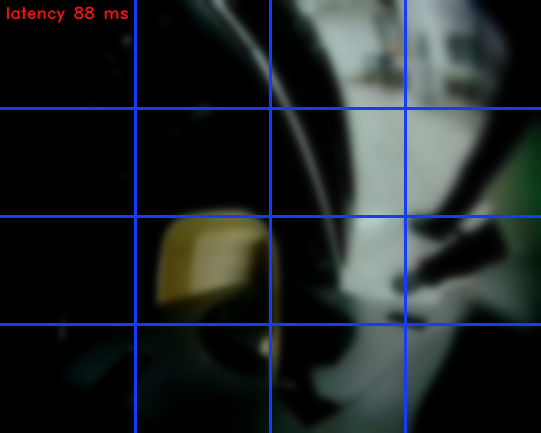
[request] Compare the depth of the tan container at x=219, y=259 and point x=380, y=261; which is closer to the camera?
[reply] the tan container at x=219, y=259
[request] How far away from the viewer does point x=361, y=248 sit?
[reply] ~738 millimetres
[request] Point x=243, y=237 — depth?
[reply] ~141 millimetres
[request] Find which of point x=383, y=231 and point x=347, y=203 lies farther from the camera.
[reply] point x=383, y=231
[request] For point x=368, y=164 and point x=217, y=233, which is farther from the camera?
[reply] point x=368, y=164
